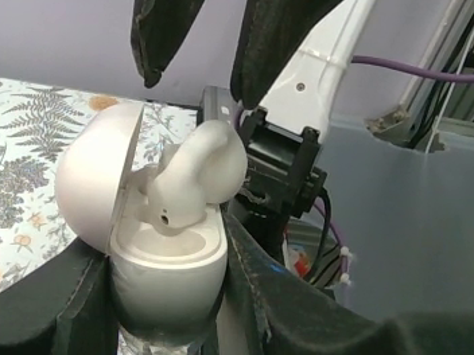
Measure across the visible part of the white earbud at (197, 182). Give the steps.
True size ≈ 1.5 cm
Endpoints: (173, 147), (212, 203)
Apparent size = √((212 - 173)² + (203 - 147)²) = 68 px
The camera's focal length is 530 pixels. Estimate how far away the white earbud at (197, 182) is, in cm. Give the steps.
Distance from the camera = focal length × true size / apparent size = 530 × 1.5 / 68 = 11.7 cm
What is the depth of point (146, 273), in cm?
9.8
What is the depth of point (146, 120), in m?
0.685
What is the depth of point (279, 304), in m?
0.082
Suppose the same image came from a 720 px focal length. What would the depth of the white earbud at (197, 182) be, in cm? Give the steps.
Distance from the camera = focal length × true size / apparent size = 720 × 1.5 / 68 = 15.9 cm
